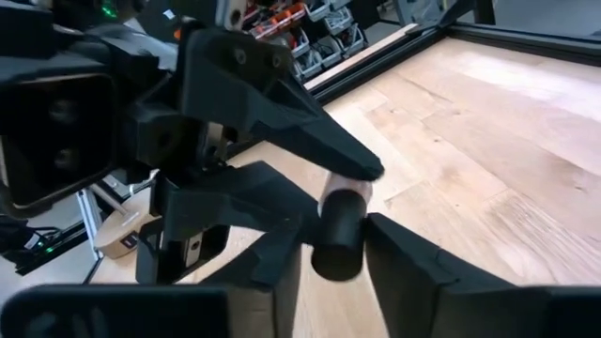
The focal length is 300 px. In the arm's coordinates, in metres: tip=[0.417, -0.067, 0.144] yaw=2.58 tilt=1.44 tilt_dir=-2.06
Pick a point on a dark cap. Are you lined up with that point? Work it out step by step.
Dark cap: at (338, 230)
Where the gripper would land if it went straight down: (331, 222)
Gap right in the image ≈ 0.005 m
Gap up in the image ≈ -0.015 m
Image right, in the arm's axes = (cos(yaw), sin(yaw)) = (cos(2.58), sin(2.58)) = (-0.846, 0.533)
Image up, in the arm's axes = (-sin(yaw), cos(yaw)) = (-0.533, -0.846)
Move = gap right * image right + gap up * image up = 0.005 * (-0.846, 0.533) + (-0.015) * (-0.533, -0.846) = (0.004, 0.015) m
Target = tip + move = (0.417, -0.067) + (0.004, 0.015) = (0.421, -0.052) m
Length of the move = sqrt(0.004^2 + 0.015^2) = 0.016 m
Lined up (within 0.02 m)? 0.016 < 0.02, so yes
